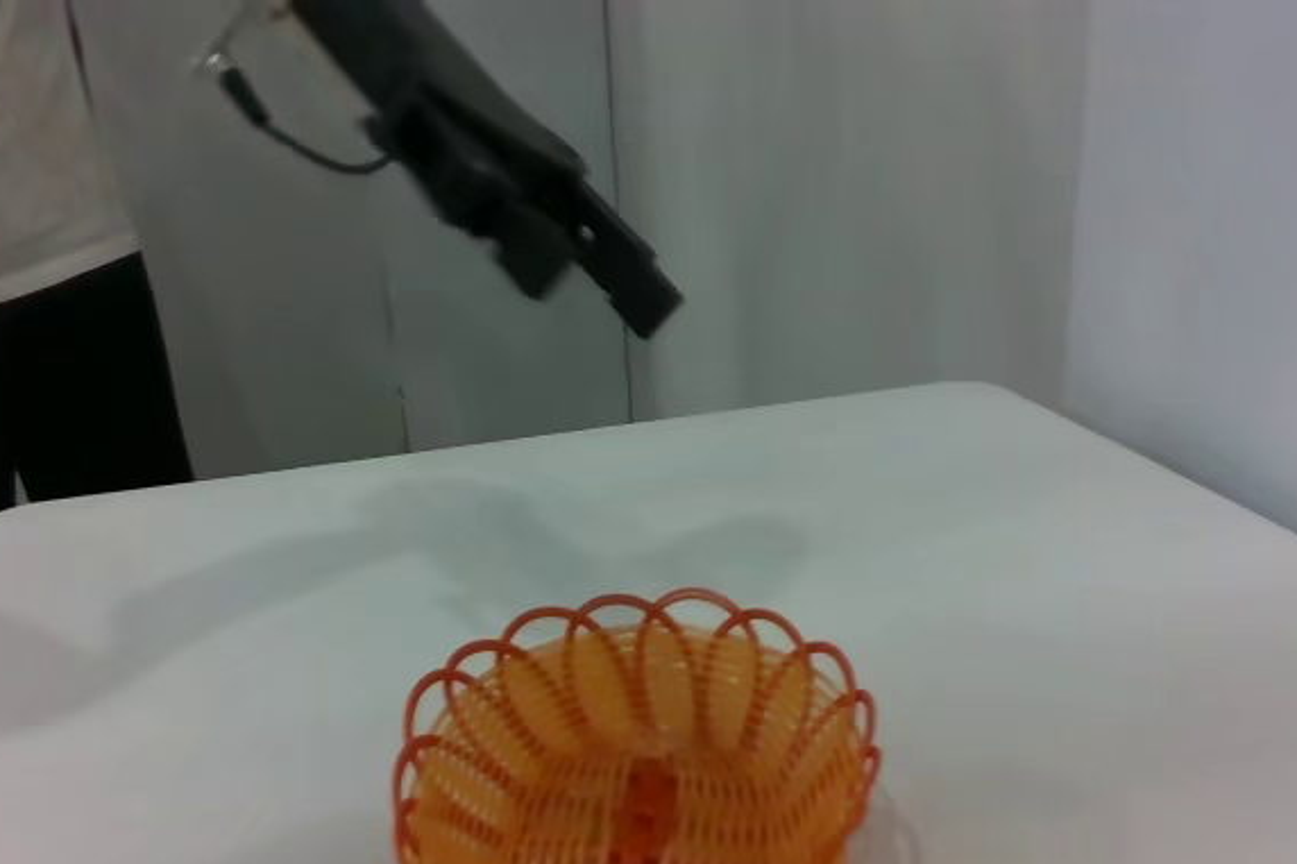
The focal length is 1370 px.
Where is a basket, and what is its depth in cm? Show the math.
Pixel: (624, 803)
Edges: (396, 819), (871, 787)
Span in the image = √((871 - 396)² + (819 - 787)²) = 476 px
Actual span ≈ 13.5 cm
Depth = focal length × actual span / span in the image = 1370 × 13.5 / 476 = 38.9 cm
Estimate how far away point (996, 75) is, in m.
1.005
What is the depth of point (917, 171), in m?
1.125
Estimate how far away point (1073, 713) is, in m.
0.504
